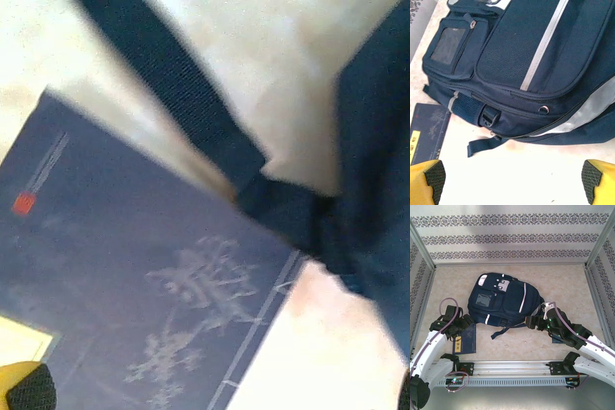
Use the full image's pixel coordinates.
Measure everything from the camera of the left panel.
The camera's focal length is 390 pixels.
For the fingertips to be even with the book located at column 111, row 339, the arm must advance 6 cm.
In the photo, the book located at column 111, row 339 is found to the left of the gripper.
